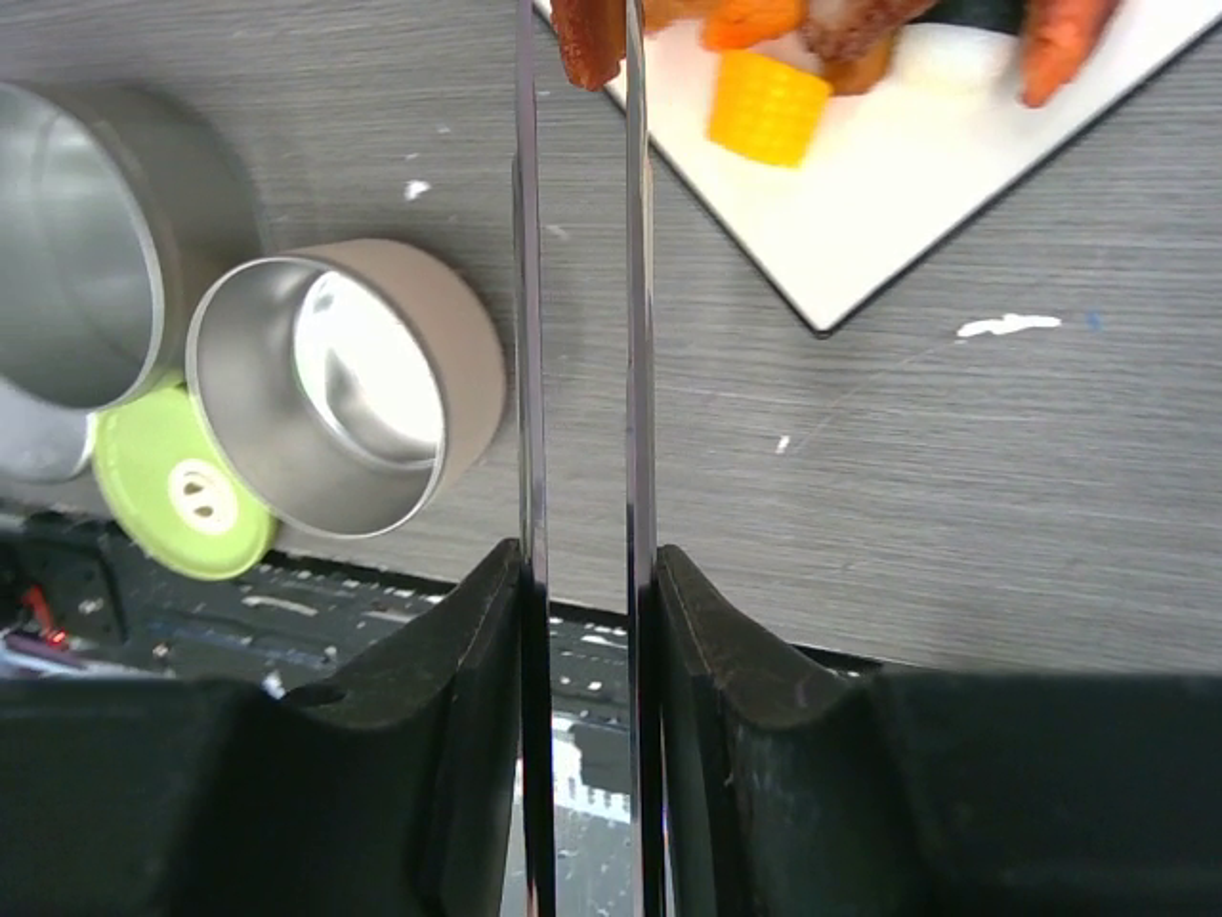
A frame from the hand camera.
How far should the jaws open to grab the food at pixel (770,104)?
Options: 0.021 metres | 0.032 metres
0.032 metres
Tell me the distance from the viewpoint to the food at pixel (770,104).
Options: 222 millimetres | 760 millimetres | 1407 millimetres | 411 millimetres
222 millimetres
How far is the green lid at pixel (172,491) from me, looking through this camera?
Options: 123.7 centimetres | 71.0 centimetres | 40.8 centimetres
40.8 centimetres
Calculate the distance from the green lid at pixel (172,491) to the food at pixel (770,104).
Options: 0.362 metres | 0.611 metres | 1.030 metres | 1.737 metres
0.362 metres
